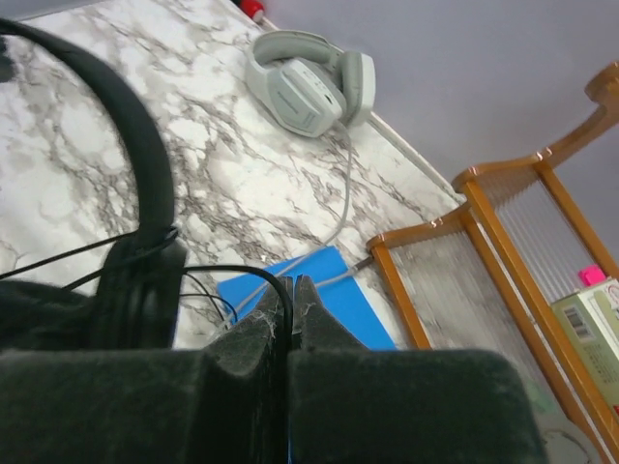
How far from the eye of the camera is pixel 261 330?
0.293 feet

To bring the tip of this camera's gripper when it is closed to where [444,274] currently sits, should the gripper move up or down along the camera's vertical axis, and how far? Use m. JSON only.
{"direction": "down", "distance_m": 0.035}

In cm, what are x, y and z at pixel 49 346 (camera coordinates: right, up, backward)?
(-11.9, -5.1, -16.9)

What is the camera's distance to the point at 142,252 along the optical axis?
6.36 inches

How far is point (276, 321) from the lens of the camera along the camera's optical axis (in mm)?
98

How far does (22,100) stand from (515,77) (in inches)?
23.86

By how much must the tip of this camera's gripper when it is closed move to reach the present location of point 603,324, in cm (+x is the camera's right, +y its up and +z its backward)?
(25.0, -5.6, -16.6)

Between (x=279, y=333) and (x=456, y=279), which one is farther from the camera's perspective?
(x=456, y=279)

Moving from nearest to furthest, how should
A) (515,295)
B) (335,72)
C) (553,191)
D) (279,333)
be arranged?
(279,333), (553,191), (515,295), (335,72)

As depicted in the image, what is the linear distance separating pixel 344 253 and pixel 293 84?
9.08 inches

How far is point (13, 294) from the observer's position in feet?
0.612

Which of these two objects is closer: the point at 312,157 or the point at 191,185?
the point at 191,185

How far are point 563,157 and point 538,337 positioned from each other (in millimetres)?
240

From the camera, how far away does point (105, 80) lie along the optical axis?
0.469 feet

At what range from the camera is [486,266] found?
0.541 m

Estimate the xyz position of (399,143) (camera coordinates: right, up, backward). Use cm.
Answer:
(14.5, 15.1, -62.8)

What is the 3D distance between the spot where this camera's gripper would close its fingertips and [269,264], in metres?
0.308

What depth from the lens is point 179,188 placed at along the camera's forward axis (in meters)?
0.461

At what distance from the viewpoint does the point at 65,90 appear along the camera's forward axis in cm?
47.6

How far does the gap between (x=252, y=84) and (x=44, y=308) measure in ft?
1.460

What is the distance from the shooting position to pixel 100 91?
140mm

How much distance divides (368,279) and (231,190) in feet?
0.682

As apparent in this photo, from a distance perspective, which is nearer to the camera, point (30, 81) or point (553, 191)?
point (553, 191)

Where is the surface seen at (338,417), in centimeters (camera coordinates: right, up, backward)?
(0.2, -1.5, -3.1)

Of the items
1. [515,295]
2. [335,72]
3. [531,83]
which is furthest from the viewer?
[335,72]

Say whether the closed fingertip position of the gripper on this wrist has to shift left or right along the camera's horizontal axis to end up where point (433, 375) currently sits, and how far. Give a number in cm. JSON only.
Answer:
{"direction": "right", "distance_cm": 1.6}

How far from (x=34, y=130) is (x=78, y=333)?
1.261ft
